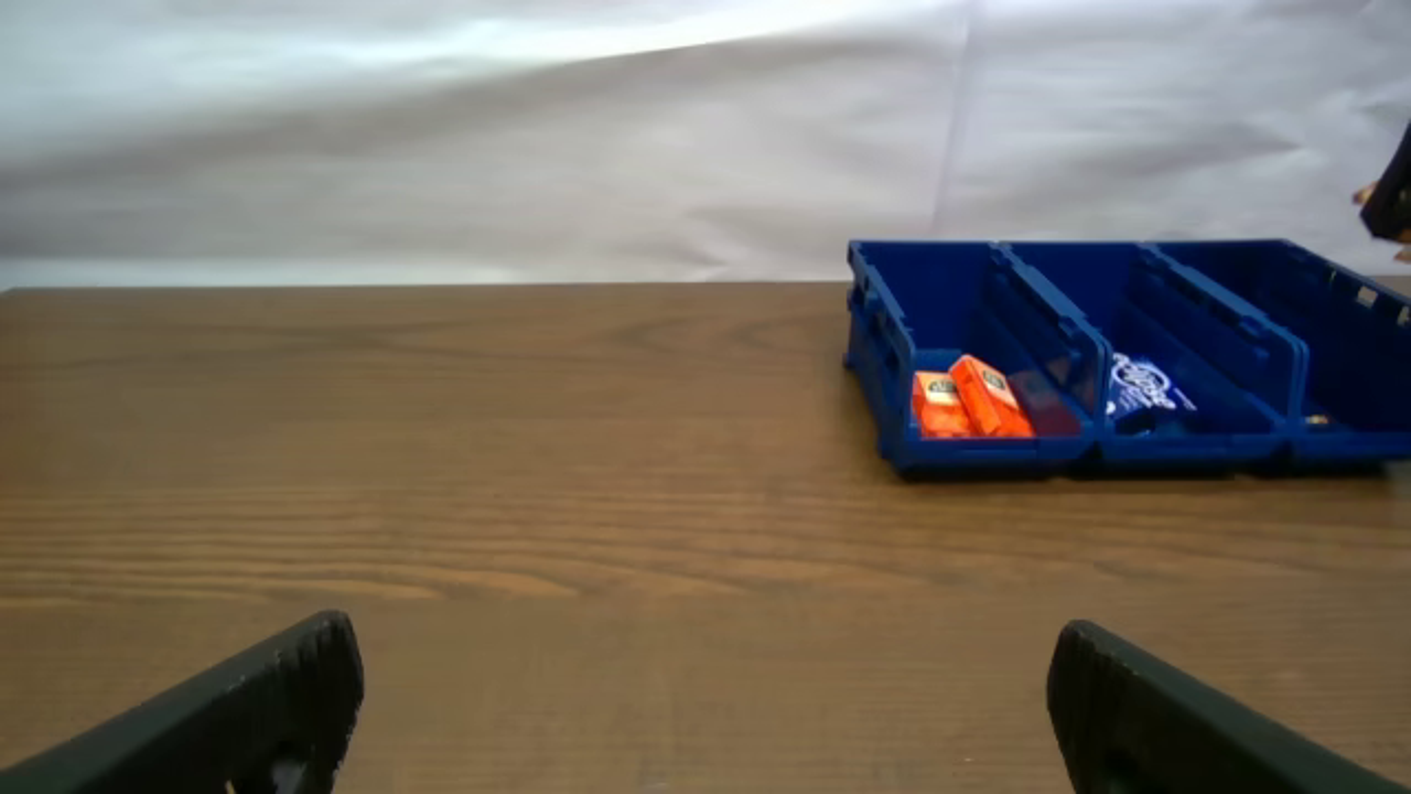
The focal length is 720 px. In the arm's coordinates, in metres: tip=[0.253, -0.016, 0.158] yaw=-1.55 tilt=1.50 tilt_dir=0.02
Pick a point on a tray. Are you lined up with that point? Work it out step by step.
Tray: pixel (882, 353)
Spot straight below the gripper: below the image
Error right in the image ~ 0.089 m
Error up in the image ~ 0.296 m
Image right, in the arm's axes = (cos(yaw), sin(yaw)) = (cos(-1.55), sin(-1.55)) = (0.021, -1.000)
Image up, in the arm's axes = (-sin(yaw), cos(yaw)) = (1.000, 0.021)
Move = error right * image right + error up * image up = 0.089 * (0.021, -1.000) + 0.296 * (1.000, 0.021) = (0.298, -0.083) m
Target = tip + move = (0.253, -0.016) + (0.298, -0.083) = (0.551, -0.099) m
Length of the move = sqrt(0.298**2 + (-0.083)**2) = 0.309 m
Lined up (within 0.02 m)? 0.309 >= 0.02, so no
